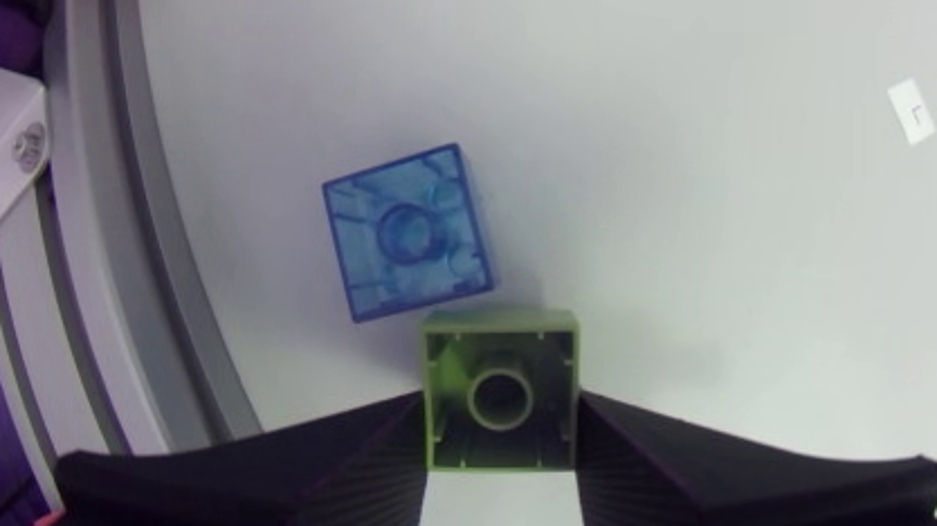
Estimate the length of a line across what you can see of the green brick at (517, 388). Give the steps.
Real size: about 3.0 cm
Edge pixels: (425, 388), (576, 388)
Size in pixels = 576 - 425 = 151 px
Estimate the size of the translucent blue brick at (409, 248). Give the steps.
Real size: about 3.0 cm
Edge pixels: (388, 166), (424, 305)
Size in pixels = sqrt((424 - 388)^2 + (305 - 166)^2) = 144 px
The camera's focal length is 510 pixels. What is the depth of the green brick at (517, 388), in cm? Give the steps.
Depth = focal length * real size / size in pixels = 510 * 3.0 / 151 = 10.1 cm
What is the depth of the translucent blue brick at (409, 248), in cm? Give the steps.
Depth = focal length * real size / size in pixels = 510 * 3.0 / 144 = 10.6 cm
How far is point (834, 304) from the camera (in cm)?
11.9
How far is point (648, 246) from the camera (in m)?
0.123
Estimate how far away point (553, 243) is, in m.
0.125
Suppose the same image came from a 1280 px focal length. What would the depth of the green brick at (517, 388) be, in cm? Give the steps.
Depth = focal length * real size / size in pixels = 1280 * 3.0 / 151 = 25.4 cm
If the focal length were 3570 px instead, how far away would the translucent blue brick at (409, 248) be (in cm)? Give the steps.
Depth = focal length * real size / size in pixels = 3570 * 3.0 / 144 = 74.4 cm
